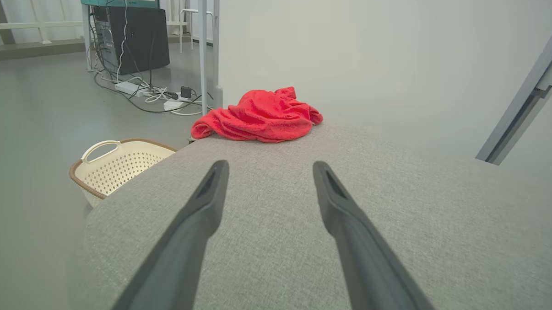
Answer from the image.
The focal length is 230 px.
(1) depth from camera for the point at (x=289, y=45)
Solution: 31.2 inches
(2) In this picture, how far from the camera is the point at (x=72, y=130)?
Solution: 46.8 inches
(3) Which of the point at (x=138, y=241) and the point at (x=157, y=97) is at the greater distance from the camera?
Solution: The point at (x=157, y=97)
